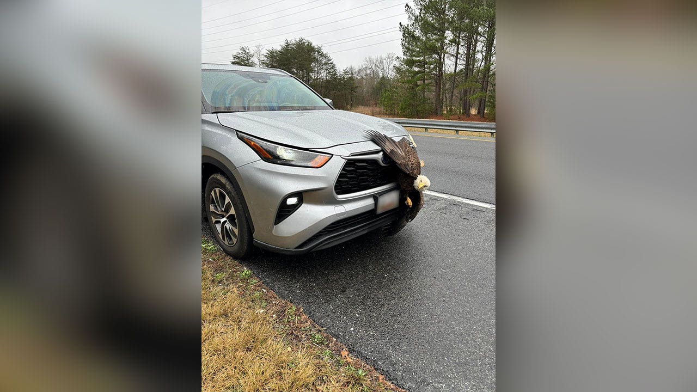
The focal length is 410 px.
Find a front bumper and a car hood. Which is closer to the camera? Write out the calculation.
Front bumper: pixel (312, 207), depth: about 319.1 cm
Car hood: pixel (309, 127), depth: about 356.1 cm
Compare the depths: 319.1 < 356.1
Answer: front bumper
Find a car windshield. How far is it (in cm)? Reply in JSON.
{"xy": [256, 92], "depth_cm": 437.2}
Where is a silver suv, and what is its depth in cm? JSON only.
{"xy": [288, 164], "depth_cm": 319.8}
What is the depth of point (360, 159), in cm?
336.2
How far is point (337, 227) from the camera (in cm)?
328.7
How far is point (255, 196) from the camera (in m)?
3.273
